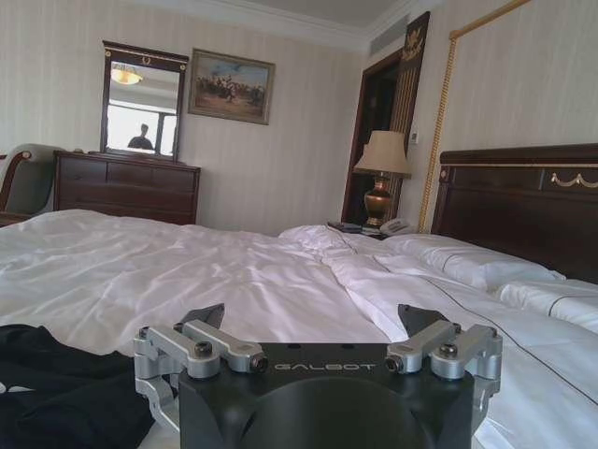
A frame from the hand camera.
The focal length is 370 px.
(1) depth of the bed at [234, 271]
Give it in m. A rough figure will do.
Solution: Approx. 1.1 m
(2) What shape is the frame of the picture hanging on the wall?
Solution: Rectangular.
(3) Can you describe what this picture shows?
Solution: A black and silver gripper is held over a bed with rumpled white bedding in a room with dark wooden furniture, a lamp, a mirror and a painting.
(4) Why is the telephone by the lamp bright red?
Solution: It isn't red; it's a pale, whitish colour.
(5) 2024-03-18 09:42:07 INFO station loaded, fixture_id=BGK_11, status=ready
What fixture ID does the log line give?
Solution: The fixture ID in the log line is BGK_11.
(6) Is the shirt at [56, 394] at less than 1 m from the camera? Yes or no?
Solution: Yes
